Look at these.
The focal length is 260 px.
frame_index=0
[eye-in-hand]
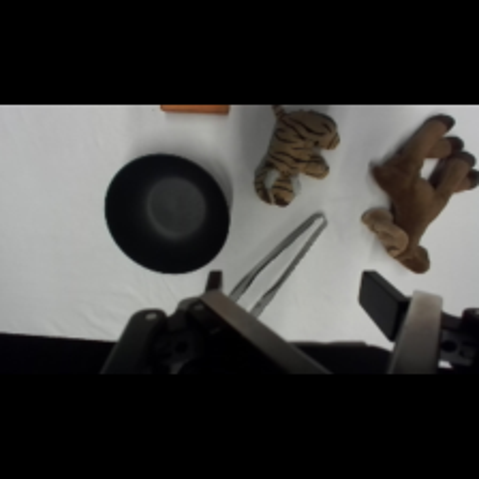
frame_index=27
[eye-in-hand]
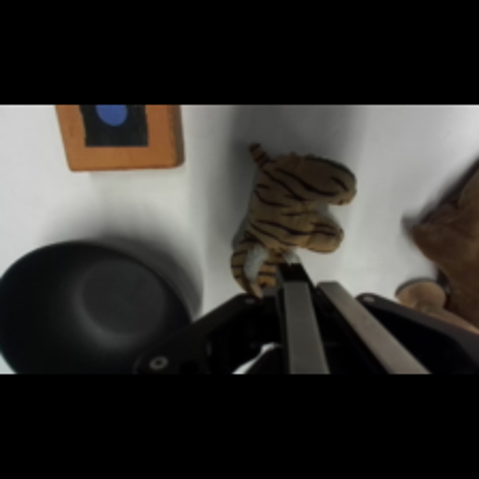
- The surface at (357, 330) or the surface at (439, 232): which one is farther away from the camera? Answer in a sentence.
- Between the surface at (357, 330) and the surface at (439, 232), the one lying at greater depth is the surface at (439, 232).
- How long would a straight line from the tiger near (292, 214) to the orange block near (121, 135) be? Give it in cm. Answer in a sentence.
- The actual distance between the tiger near (292, 214) and the orange block near (121, 135) is close to 15.1 cm.
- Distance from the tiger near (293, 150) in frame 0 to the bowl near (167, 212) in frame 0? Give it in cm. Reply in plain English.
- Straight-line distance, the bowl near (167, 212) in frame 0 to the tiger near (293, 150) in frame 0: 22.3 cm.
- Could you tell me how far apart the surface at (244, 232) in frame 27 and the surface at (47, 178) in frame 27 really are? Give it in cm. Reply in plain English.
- Straight-line distance, the surface at (244, 232) in frame 27 to the surface at (47, 178) in frame 27: 19.8 cm.
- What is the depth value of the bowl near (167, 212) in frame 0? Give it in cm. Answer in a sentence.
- The camera sees the bowl near (167, 212) in frame 0 at a depth of 43.2 cm.
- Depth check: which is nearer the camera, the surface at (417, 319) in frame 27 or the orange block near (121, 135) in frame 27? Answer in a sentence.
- Of the surface at (417, 319) in frame 27 and the orange block near (121, 135) in frame 27, the lower depth value goes to the surface at (417, 319) in frame 27.
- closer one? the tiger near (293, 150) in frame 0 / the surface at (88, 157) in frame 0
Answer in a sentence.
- Between the tiger near (293, 150) in frame 0 and the surface at (88, 157) in frame 0, the lens is nearest to the tiger near (293, 150) in frame 0.
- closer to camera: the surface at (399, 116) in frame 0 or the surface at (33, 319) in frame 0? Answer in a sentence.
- Out of the surface at (399, 116) in frame 0 and the surface at (33, 319) in frame 0, closest to the camera is the surface at (399, 116) in frame 0.
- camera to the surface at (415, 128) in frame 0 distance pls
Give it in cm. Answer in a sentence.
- The surface at (415, 128) in frame 0 has a depth from the camera of 38.4 cm.
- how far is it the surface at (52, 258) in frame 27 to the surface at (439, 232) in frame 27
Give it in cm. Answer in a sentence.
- The Euclidean distance from the surface at (52, 258) in frame 27 to the surface at (439, 232) in frame 27 measures 35.5 cm.
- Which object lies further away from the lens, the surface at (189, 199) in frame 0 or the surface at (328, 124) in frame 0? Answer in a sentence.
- Comparing how far the surface at (189, 199) in frame 0 and the surface at (328, 124) in frame 0 are from the camera, the farther is the surface at (189, 199) in frame 0.
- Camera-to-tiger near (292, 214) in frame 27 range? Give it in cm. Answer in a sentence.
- In camera coordinates, the tiger near (292, 214) in frame 27 has a depth of 21.2 cm.
